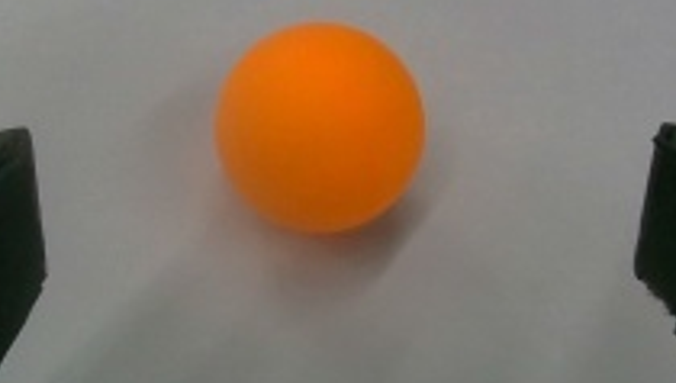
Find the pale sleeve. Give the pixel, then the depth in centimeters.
I can't tell, because I don't see any pale sleeve.
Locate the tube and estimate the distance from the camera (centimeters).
I can't tell, because I don't see any tube.
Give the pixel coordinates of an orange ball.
x=323, y=127
